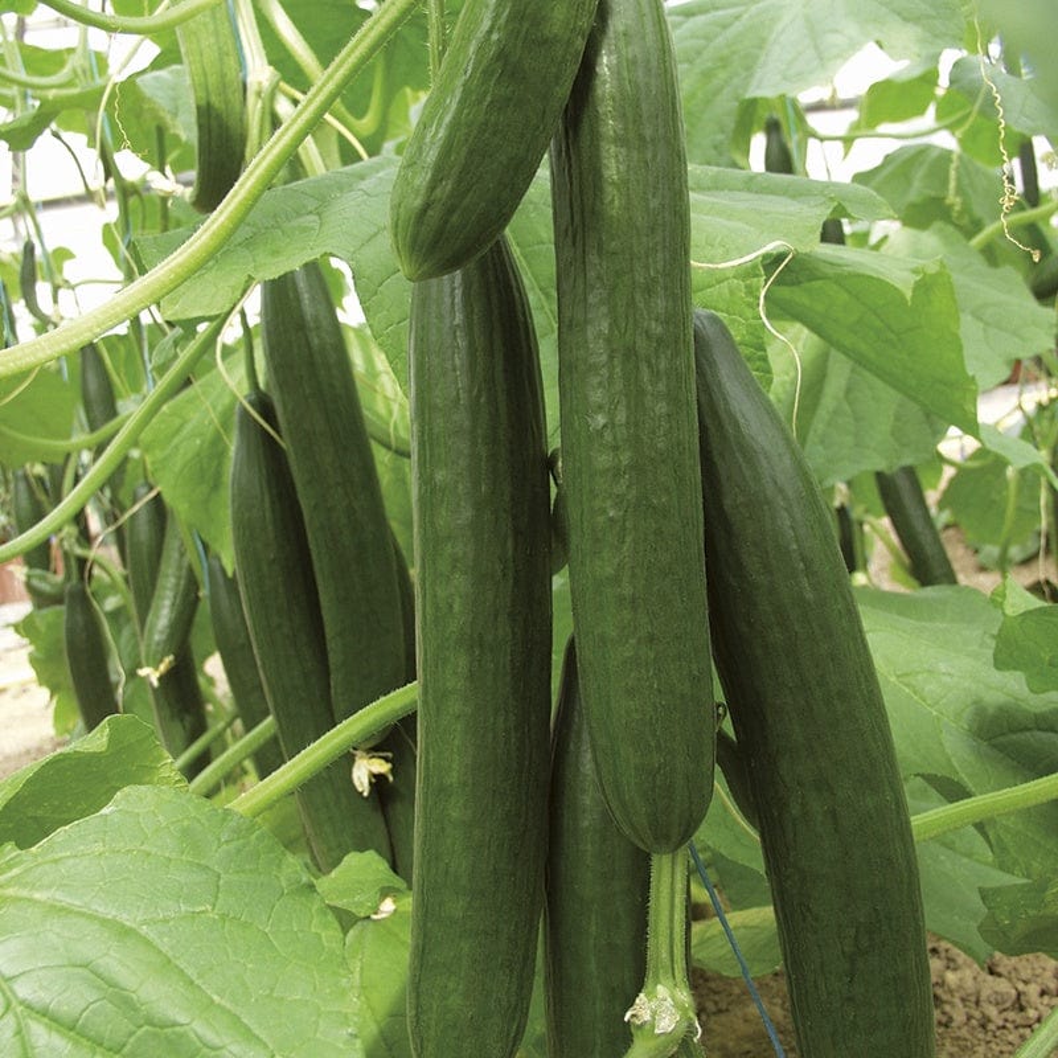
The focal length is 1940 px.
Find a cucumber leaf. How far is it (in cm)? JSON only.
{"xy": [199, 454], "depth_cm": 145.6}
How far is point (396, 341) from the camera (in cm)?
102.4
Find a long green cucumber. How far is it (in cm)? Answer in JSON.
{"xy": [290, 634], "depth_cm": 113.4}
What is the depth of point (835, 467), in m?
1.49
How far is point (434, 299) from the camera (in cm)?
87.6
